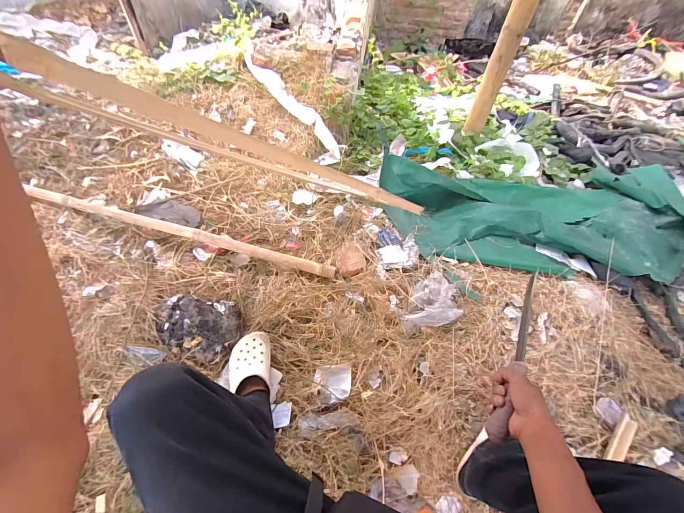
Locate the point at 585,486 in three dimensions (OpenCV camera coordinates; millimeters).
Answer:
(292, 276, 364)

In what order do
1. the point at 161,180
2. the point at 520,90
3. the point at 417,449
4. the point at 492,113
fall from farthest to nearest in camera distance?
the point at 520,90 > the point at 492,113 > the point at 161,180 > the point at 417,449

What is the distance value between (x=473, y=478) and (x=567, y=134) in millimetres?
1753

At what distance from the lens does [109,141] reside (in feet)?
4.723

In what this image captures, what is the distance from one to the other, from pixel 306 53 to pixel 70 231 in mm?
1283

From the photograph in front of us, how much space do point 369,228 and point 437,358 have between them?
0.520 meters

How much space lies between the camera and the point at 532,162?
58.50 inches

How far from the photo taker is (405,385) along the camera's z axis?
2.707 ft

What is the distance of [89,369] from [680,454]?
1565mm

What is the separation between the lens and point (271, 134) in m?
1.438

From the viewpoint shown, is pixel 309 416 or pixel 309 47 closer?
pixel 309 416

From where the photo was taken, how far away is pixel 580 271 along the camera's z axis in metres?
1.070

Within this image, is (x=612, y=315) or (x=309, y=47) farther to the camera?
(x=309, y=47)

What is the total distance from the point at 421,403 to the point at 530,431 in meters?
0.399

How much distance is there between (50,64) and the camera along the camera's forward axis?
0.267m

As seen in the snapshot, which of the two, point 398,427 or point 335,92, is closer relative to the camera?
point 398,427

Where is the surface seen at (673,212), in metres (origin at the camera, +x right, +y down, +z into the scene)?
(1.366, -0.181, 1.258)

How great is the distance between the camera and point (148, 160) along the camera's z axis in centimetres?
132.4

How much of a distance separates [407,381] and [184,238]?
0.878 metres

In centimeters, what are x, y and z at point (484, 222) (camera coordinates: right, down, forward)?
(52.6, -12.5, 114.2)

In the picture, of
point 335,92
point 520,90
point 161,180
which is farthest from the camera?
point 520,90

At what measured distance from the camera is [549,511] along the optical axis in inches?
14.61

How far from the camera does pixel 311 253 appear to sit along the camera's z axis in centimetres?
109.3
